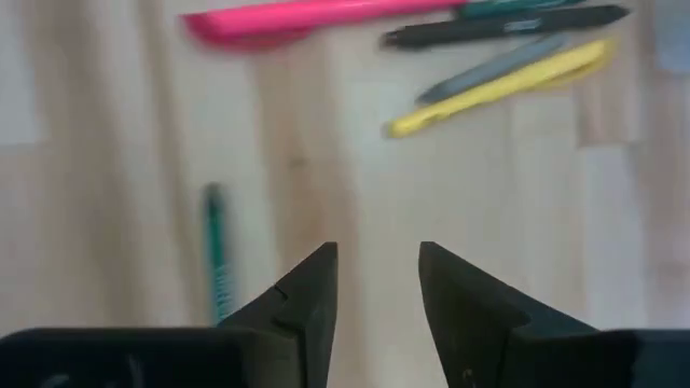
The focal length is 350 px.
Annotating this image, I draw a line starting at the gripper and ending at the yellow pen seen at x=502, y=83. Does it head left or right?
right
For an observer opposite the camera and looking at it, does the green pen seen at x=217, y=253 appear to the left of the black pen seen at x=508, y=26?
no
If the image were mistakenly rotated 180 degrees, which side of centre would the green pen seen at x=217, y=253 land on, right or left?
right
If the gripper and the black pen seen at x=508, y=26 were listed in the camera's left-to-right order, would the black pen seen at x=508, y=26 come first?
no
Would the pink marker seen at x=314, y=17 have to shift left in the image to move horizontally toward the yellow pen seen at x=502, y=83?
no
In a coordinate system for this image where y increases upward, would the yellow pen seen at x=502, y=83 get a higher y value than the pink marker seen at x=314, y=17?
no
